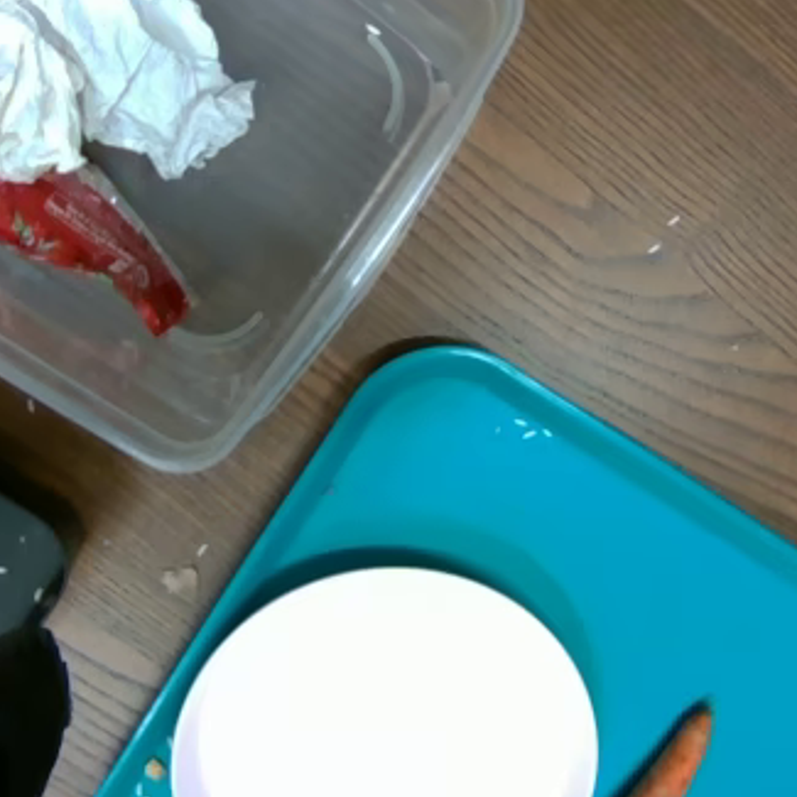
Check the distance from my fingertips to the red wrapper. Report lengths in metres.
0.263 m
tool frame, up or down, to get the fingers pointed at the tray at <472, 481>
down
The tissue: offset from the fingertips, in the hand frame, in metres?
0.131 m to the left, 0.062 m up and 0.230 m forward
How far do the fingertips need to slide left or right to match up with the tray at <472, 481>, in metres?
0.010 m to the right
